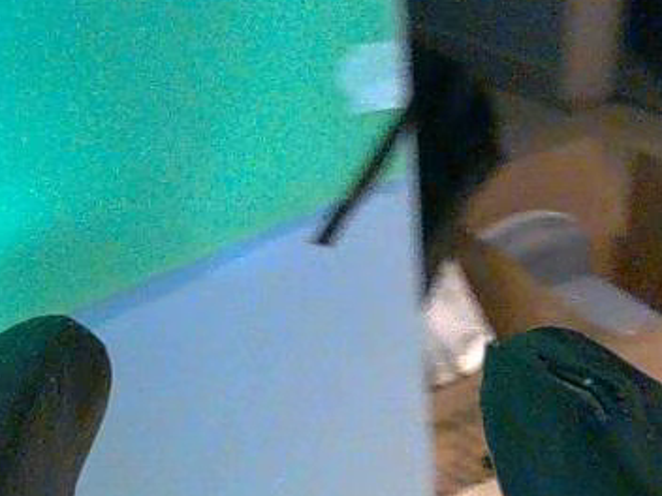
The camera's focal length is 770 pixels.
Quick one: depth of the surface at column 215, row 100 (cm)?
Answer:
43.0
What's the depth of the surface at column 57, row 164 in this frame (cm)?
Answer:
40.2
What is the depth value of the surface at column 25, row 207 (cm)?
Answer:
40.4
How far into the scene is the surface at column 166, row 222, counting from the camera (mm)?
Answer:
452
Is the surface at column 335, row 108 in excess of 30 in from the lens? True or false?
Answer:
False.
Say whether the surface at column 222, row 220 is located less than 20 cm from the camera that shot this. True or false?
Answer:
False.
